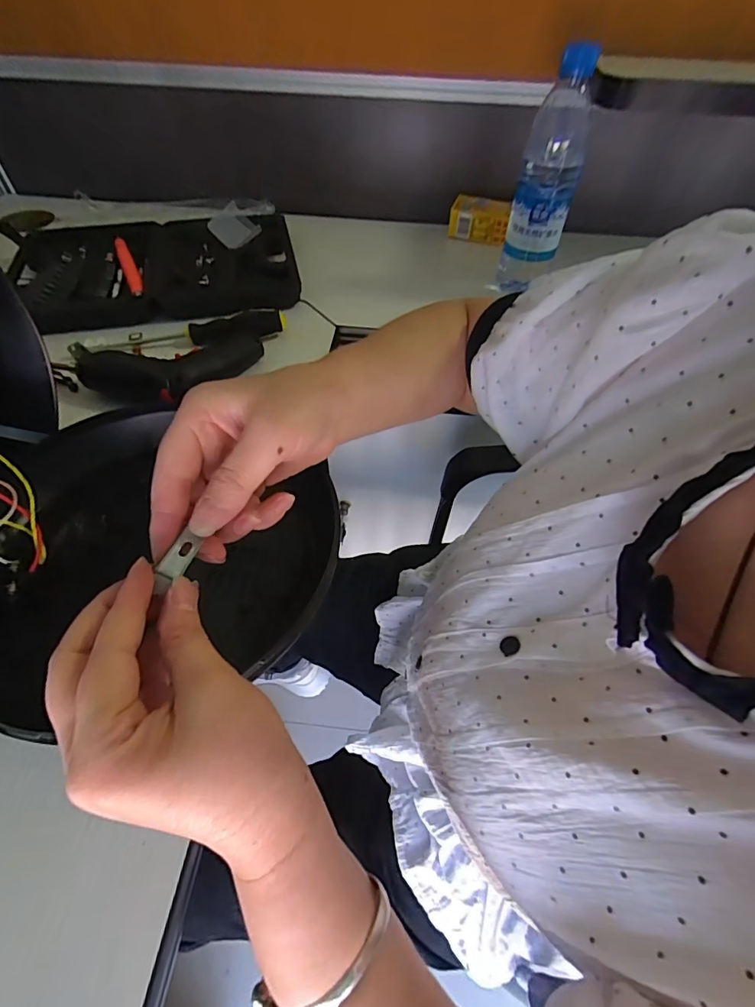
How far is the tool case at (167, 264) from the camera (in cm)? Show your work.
Edge pixels: (10, 280), (293, 251)
Real size ≈ 35.9 cm
Size in the image = √((293 − 10)² + (280 − 251)²) = 284 px
Focal length ≈ 450 px
Depth = focal length × real size / size in the image = 450 × 35.9 / 284 = 56.9 cm
